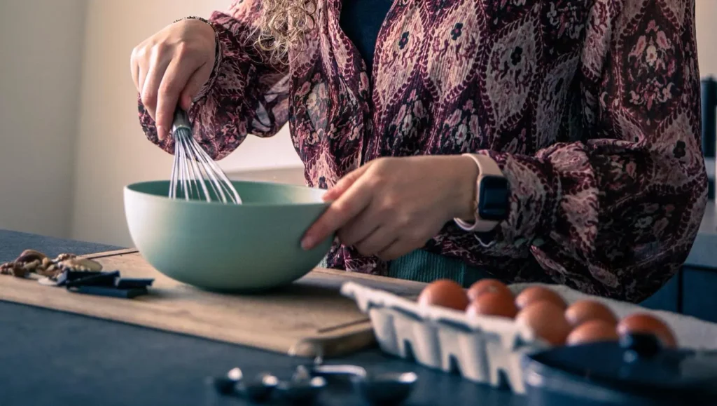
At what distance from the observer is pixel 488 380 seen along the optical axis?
1.75ft

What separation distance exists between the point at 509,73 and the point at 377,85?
17 cm

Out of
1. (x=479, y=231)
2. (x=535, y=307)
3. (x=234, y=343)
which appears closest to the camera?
(x=535, y=307)

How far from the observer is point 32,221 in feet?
9.12

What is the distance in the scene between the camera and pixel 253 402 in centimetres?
48

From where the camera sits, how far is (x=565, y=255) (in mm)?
874

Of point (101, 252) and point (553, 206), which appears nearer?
point (553, 206)

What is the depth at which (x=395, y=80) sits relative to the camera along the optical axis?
99cm

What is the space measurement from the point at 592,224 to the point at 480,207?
133 mm

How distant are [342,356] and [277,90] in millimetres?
717

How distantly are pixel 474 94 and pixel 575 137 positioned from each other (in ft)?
0.50

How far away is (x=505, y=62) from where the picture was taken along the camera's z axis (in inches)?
37.0

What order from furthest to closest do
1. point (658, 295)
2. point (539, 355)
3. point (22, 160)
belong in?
point (22, 160), point (658, 295), point (539, 355)

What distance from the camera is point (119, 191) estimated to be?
285 cm

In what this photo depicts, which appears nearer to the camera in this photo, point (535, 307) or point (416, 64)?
point (535, 307)

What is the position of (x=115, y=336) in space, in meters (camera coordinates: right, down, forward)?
(-0.19, 0.10, 0.62)

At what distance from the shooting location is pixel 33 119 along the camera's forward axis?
2.72 meters

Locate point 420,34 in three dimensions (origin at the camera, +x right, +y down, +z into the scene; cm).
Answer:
(7, -20, 98)

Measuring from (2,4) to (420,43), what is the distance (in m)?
2.04

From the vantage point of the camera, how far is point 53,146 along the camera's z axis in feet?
9.24

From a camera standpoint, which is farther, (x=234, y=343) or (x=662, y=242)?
(x=662, y=242)

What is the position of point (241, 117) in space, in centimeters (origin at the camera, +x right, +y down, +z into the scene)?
(-18, -13, 123)

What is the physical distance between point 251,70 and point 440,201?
0.55 metres
